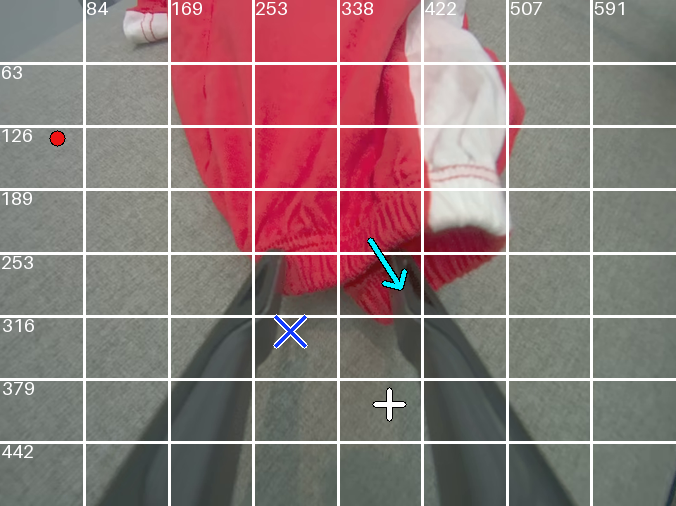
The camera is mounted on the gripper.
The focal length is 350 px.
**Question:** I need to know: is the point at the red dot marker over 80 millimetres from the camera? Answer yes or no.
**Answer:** Yes

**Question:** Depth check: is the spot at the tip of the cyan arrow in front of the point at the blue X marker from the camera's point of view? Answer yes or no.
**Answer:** Yes

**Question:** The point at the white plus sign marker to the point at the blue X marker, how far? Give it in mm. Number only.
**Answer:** 45

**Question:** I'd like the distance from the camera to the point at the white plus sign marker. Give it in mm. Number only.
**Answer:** 126

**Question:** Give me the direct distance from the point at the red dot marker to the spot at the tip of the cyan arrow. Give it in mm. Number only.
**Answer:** 207

